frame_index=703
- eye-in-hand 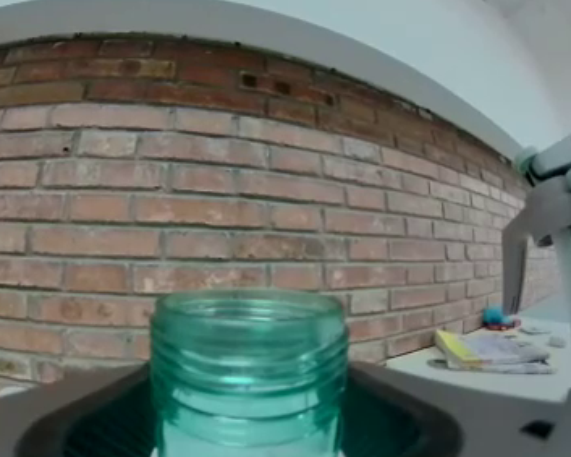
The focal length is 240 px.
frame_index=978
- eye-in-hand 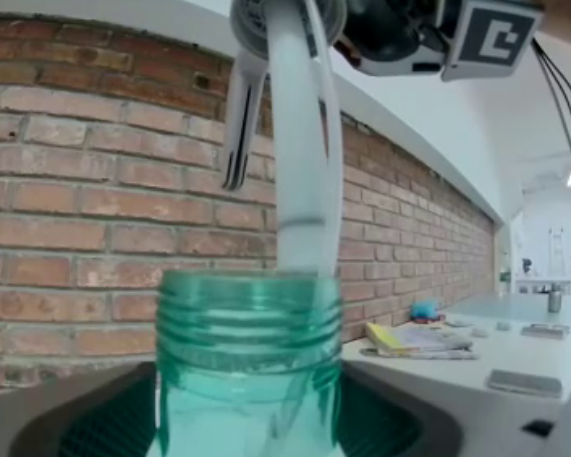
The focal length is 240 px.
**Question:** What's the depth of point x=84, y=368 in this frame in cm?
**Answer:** 28.1 centimetres.

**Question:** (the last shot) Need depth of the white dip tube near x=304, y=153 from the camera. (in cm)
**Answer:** 9.8 centimetres.

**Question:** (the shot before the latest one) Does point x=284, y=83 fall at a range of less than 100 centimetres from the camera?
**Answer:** Yes.

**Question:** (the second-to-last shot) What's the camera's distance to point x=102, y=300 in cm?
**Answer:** 32.3 centimetres.

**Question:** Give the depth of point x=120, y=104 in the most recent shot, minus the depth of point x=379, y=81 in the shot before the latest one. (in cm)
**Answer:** -18.7 centimetres.

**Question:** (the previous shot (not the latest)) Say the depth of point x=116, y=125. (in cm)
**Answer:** 36.5 centimetres.

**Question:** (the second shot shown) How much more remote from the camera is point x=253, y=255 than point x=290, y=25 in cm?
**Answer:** 38.6 centimetres.

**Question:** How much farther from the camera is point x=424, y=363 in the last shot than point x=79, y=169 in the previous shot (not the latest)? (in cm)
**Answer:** 17.1 centimetres.

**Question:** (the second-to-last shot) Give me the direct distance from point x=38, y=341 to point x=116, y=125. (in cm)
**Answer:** 41.2 centimetres.

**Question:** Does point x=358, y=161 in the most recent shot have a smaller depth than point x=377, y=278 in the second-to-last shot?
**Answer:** No.

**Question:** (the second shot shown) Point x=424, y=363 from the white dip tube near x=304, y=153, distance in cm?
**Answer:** 62.2 centimetres.

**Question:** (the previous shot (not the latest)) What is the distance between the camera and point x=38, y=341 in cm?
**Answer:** 26.2 centimetres.

